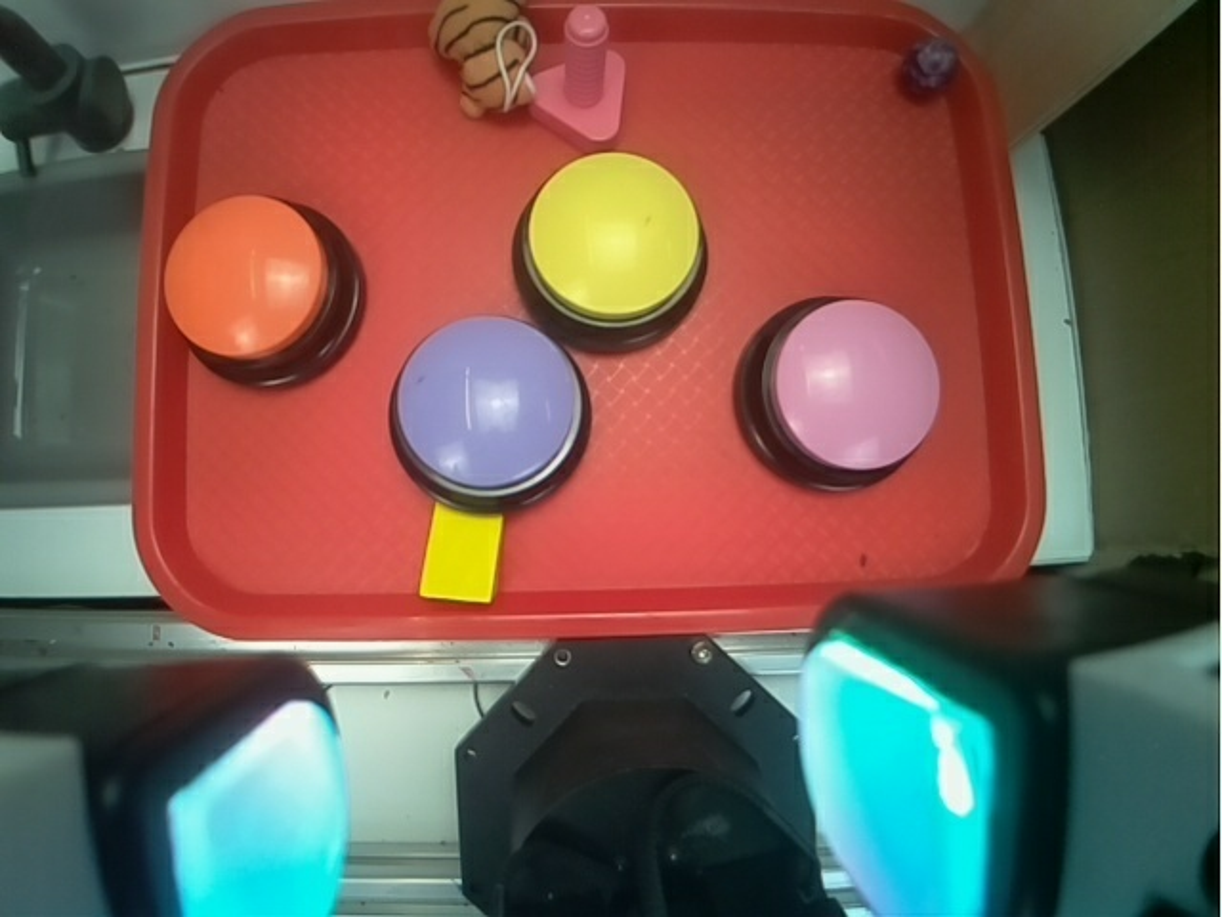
range the lavender button @ (485, 405) to the pink button @ (852, 384): 5.9 inches
Euclidean the red tray @ (193, 535)–the yellow button @ (613, 237): 9.0 inches
the orange button @ (251, 279) distance from the yellow wedge @ (463, 556): 5.7 inches
the lavender button @ (485, 405) physical width: 3.1 inches
the yellow wedge grip opening: 1.2 inches
